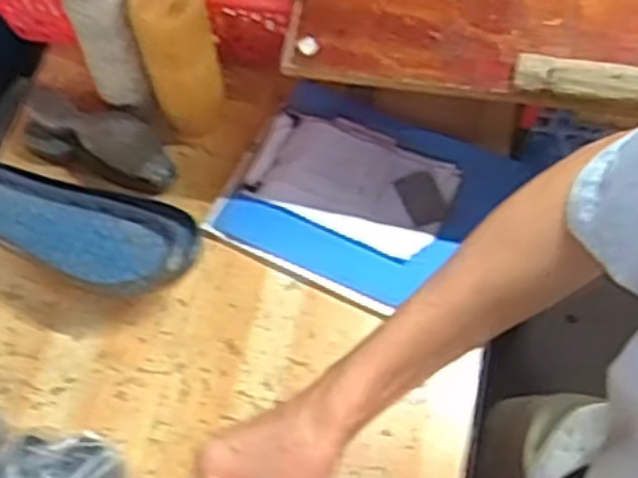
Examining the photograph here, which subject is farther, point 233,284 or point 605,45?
point 233,284

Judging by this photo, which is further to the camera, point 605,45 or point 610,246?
point 605,45

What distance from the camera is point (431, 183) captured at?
0.940 meters

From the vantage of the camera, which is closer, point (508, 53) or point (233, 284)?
point (508, 53)

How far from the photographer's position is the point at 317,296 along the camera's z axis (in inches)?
35.59

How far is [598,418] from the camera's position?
0.767 meters

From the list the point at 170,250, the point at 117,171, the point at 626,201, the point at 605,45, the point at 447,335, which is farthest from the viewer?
the point at 117,171

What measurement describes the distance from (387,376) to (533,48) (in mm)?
395

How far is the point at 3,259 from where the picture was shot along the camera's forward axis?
0.955 meters

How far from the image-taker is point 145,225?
2.921 ft

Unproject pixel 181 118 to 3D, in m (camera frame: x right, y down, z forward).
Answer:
(-0.163, -0.142, 0.989)

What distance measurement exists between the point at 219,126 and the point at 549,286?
1.921 feet

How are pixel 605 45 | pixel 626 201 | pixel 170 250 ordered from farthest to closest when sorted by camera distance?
pixel 170 250
pixel 605 45
pixel 626 201

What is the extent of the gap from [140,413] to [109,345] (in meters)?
0.085

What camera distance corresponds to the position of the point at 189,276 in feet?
3.037

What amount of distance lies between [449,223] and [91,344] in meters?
0.417

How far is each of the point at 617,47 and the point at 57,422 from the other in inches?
25.96

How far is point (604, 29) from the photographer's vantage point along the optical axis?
775 millimetres

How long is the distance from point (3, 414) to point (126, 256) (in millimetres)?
202

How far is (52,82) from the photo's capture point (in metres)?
1.048

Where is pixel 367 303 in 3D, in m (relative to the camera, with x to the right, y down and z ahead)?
(0.052, 0.070, 0.897)

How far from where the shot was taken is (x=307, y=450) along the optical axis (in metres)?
0.524

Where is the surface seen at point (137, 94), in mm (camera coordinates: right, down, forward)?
(-215, -170, 988)
